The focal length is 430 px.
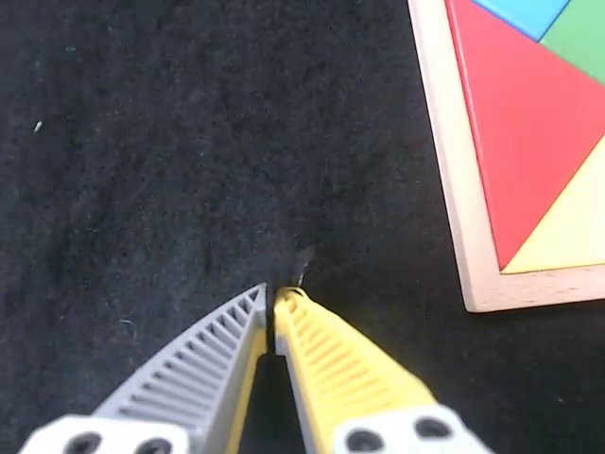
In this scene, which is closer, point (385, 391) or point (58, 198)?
point (385, 391)

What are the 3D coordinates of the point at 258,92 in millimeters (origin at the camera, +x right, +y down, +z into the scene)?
(-12, -45, 149)

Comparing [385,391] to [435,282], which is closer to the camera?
[385,391]

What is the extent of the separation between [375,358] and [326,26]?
0.374 feet

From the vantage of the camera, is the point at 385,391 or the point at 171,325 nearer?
the point at 385,391

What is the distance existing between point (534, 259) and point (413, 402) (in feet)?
0.251

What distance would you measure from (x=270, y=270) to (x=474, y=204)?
0.221 ft

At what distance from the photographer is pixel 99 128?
0.150 m

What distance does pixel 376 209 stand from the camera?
14.0 cm

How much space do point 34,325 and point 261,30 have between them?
0.126m

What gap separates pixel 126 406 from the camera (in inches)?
3.17

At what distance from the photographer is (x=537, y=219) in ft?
0.438

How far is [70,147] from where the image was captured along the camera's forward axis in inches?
5.90

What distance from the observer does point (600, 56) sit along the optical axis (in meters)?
0.139

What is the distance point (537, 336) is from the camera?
0.131 m

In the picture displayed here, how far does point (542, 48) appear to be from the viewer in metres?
0.141

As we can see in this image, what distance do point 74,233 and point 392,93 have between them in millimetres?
117

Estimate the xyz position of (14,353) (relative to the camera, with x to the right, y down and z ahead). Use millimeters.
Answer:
(-90, 43, 140)

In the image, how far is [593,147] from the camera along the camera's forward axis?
0.444 ft

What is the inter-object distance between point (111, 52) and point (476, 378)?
164 mm

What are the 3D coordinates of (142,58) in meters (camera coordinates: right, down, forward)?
(-0.053, -0.058, 0.154)
